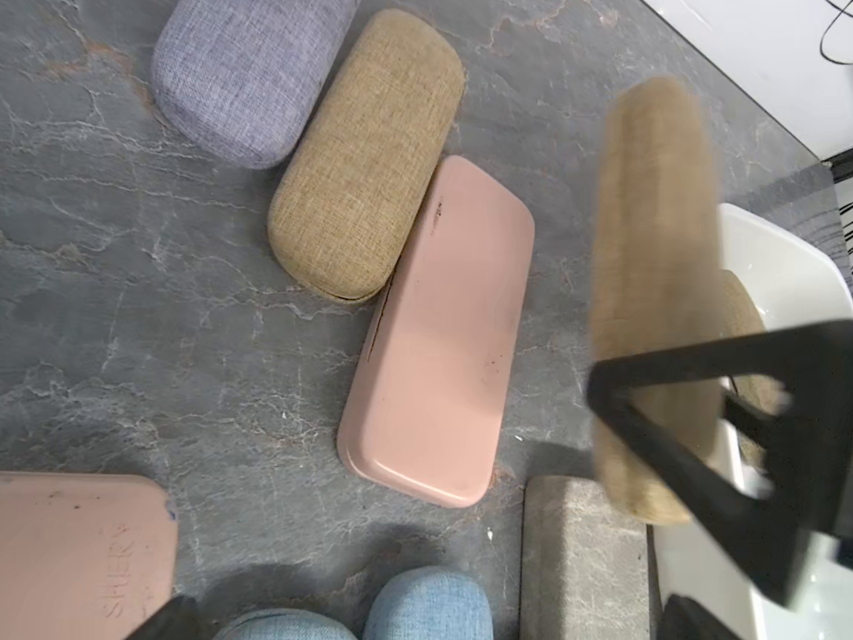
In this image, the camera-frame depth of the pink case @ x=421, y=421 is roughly 0.217m.
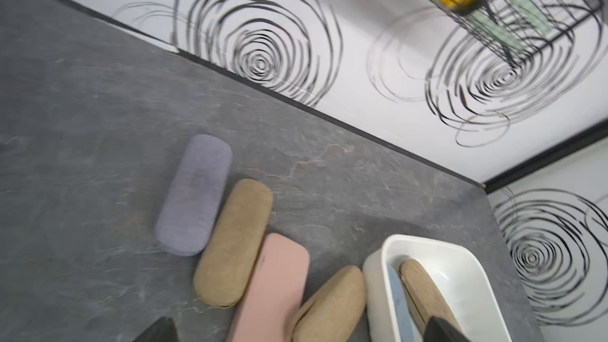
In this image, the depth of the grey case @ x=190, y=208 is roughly 0.316m.
